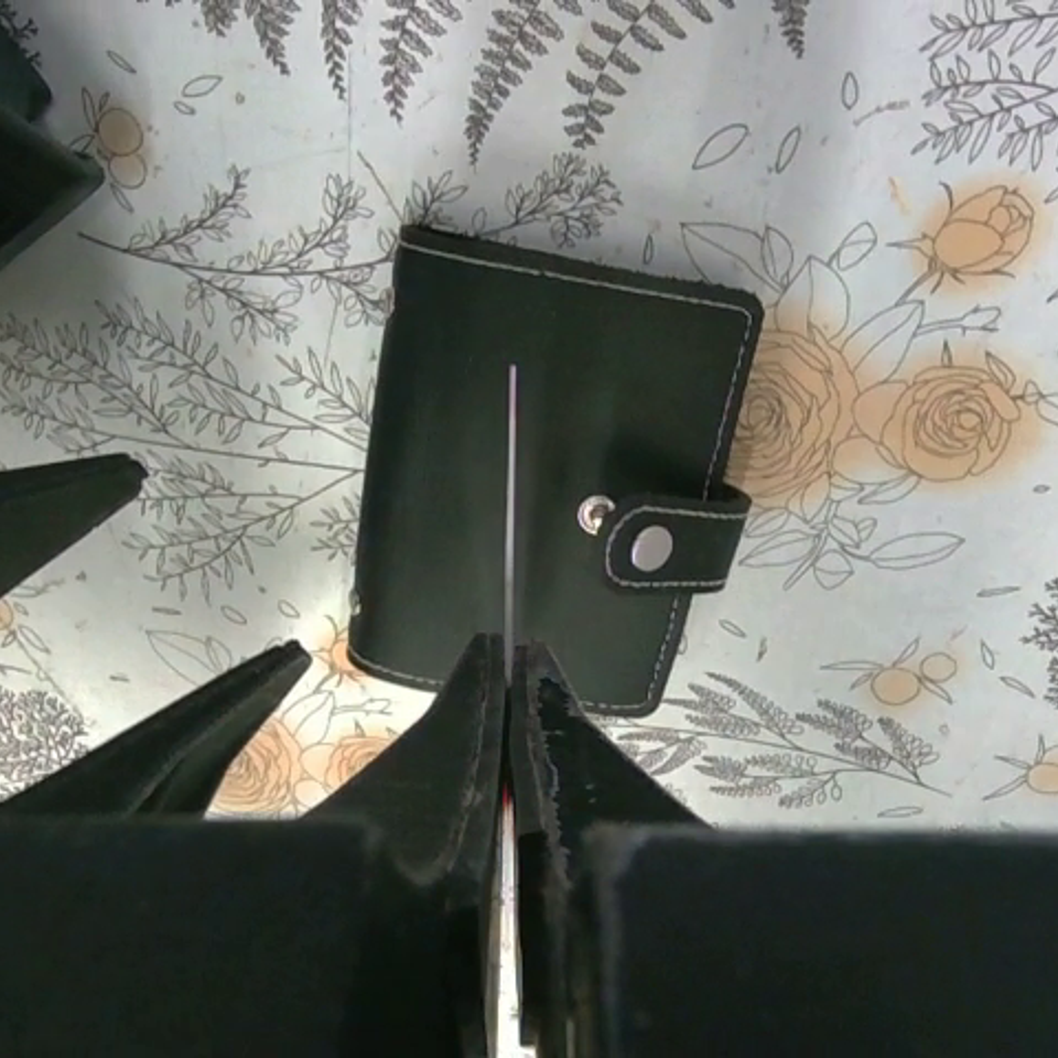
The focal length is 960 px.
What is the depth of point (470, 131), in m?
0.197
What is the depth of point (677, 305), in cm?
19.3
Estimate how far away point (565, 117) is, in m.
0.194
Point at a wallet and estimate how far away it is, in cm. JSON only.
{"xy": [620, 342], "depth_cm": 19.6}
